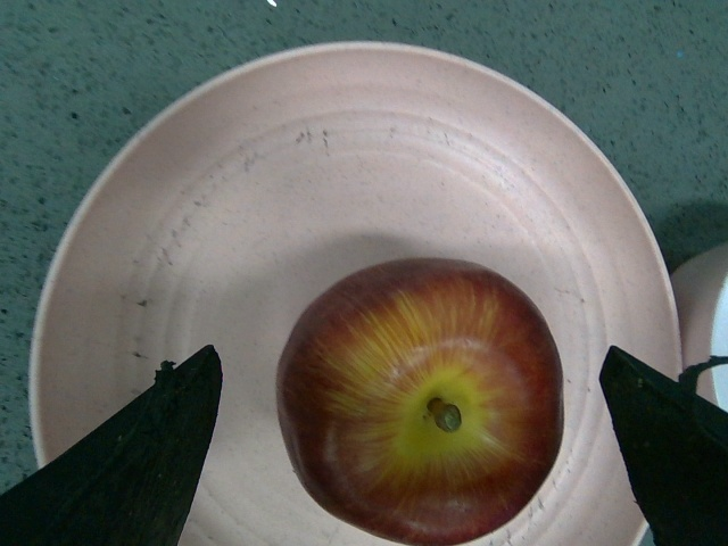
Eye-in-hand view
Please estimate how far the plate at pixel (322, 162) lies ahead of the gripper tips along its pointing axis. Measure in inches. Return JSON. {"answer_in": 3.8}
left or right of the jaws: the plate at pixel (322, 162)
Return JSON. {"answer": "left"}
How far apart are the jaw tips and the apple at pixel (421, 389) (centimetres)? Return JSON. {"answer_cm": 0.8}
